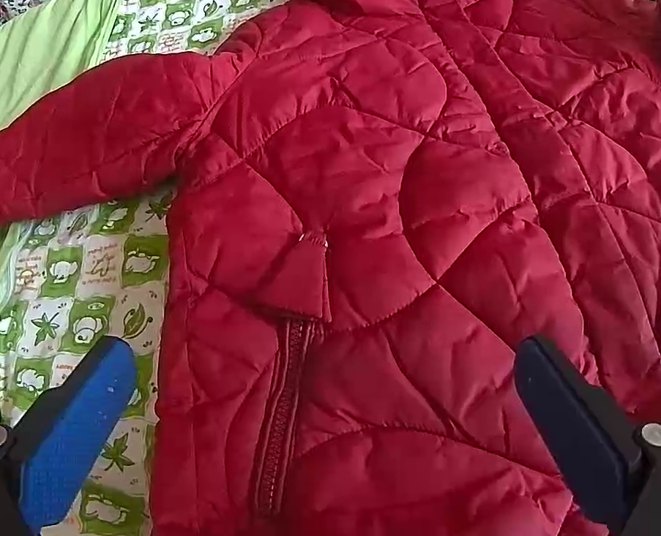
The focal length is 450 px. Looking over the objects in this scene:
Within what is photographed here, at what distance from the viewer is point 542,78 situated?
0.316 metres

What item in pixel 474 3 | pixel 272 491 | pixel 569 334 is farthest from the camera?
pixel 474 3

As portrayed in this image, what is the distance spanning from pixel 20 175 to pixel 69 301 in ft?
0.445

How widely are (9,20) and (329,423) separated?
2.202 ft

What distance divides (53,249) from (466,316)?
309 mm

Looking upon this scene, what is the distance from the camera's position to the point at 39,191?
0.317m

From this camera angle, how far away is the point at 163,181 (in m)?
0.342

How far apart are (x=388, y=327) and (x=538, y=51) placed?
0.291 meters

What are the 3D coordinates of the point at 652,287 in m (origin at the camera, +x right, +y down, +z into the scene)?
(0.190, 0.019, 0.218)

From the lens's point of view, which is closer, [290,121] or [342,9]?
[290,121]

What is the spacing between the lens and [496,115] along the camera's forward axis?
29.9 cm

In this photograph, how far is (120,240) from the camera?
0.313 metres

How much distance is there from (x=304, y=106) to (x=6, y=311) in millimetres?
282

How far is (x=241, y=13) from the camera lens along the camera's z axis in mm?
439

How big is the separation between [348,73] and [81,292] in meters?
0.259

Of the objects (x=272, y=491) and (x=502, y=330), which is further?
(x=502, y=330)

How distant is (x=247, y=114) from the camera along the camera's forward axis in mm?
298

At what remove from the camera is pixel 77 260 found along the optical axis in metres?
0.310

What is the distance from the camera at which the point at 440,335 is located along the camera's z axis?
22.7cm

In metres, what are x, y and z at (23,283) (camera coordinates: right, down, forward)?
(-0.245, 0.021, 0.303)

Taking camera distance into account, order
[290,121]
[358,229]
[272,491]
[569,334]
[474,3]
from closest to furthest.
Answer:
[272,491] < [569,334] < [358,229] < [290,121] < [474,3]

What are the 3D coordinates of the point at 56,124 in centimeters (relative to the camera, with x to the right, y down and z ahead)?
(-24.3, -11.9, 33.1)

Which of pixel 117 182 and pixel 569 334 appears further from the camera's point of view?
pixel 117 182
